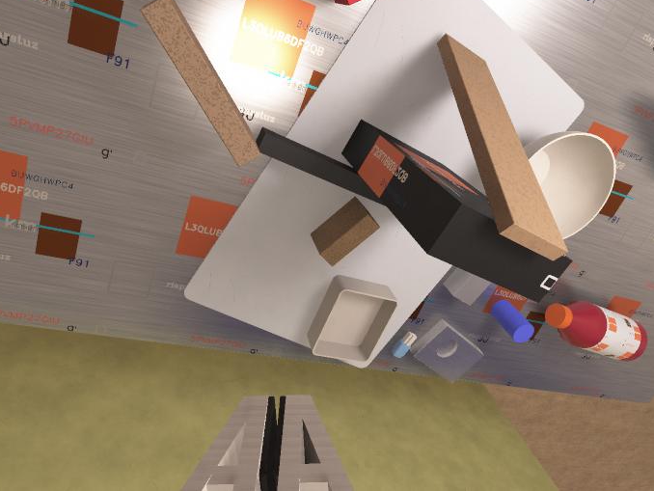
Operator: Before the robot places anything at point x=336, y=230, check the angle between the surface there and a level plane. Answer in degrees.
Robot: 90
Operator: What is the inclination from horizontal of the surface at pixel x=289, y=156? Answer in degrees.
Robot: 0
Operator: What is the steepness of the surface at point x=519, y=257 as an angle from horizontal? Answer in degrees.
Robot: 0
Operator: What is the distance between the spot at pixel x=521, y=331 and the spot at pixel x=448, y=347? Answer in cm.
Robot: 9.5
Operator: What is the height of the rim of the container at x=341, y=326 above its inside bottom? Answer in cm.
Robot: 2.8
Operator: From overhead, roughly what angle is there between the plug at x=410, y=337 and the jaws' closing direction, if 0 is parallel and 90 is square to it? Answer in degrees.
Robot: 53
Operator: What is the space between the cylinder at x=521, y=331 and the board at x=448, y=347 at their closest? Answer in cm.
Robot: 4.6
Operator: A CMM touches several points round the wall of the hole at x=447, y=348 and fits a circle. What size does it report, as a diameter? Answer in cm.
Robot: 2.9
